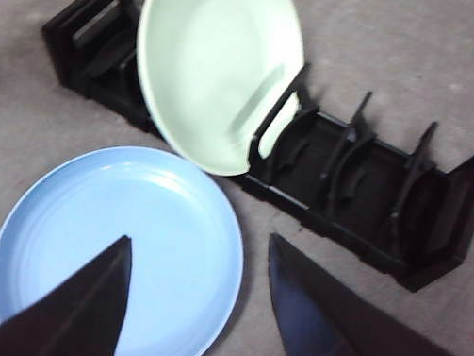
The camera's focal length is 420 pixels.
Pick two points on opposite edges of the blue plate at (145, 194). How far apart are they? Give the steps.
True size ~ 19.8 cm
Edges: (13, 209), (234, 302)
Apparent size = sqrt((234 - 13)**2 + (302 - 209)**2) = 240 px
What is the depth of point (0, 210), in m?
0.387
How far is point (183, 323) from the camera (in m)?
0.335
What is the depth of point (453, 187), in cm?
36.2
